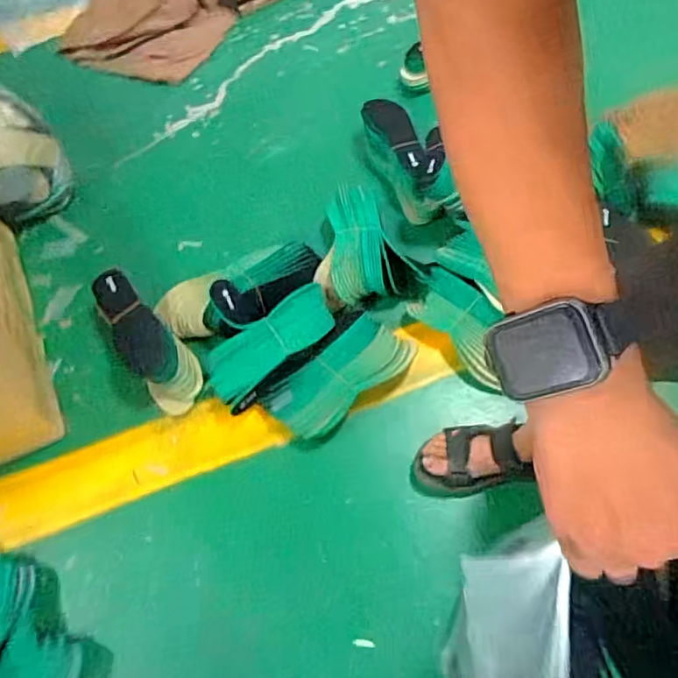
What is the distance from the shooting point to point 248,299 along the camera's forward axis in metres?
1.13

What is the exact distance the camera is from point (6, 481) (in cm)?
102.9

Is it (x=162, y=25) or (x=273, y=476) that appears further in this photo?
(x=162, y=25)

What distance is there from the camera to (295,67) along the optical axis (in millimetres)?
1581

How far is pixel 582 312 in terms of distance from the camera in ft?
0.79

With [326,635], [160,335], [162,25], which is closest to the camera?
[326,635]

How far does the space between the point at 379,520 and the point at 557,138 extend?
2.767 ft

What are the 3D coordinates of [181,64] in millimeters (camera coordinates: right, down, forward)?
(-461, -806, 1679)

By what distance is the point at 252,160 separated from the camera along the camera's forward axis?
4.814 feet

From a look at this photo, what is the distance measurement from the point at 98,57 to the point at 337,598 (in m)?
1.60

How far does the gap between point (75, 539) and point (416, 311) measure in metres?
0.74

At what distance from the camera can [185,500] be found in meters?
1.01

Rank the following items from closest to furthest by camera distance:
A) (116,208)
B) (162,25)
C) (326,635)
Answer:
(326,635)
(116,208)
(162,25)

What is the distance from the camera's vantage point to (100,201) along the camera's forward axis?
1396 mm

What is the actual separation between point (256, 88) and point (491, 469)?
117.7 centimetres

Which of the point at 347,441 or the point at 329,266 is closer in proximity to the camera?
the point at 347,441

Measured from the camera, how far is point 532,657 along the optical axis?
37.0 centimetres

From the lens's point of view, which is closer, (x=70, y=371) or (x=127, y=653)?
(x=127, y=653)

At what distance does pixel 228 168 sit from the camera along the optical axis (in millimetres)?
1486

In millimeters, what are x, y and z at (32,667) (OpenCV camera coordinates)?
(-465, 499, 870)

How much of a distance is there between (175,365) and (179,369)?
0.038 ft

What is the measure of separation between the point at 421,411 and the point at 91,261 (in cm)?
85.0

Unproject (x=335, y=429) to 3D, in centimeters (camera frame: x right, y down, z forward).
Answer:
(-0.6, 16.3, 102.6)
